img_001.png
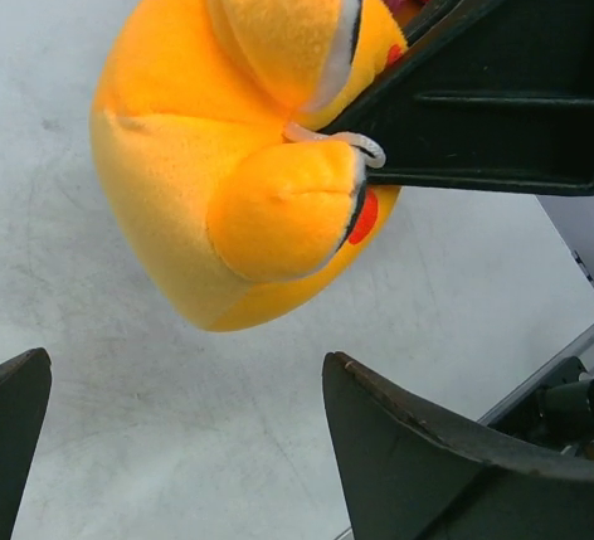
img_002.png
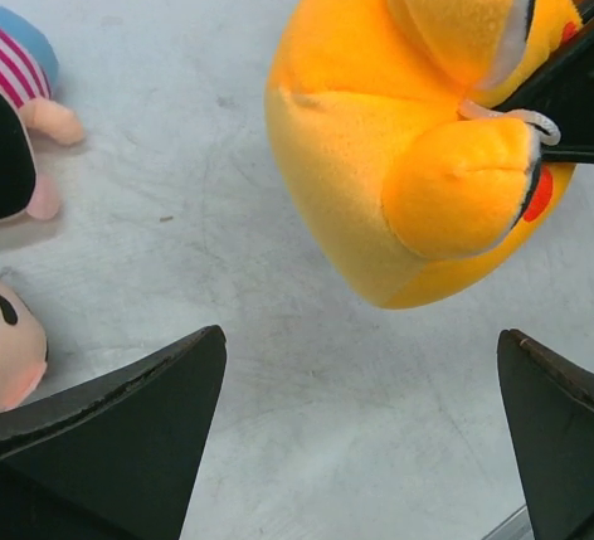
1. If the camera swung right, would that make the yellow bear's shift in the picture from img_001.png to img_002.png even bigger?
no
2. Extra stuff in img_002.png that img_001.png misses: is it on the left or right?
left
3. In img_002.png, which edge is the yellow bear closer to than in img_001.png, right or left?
right
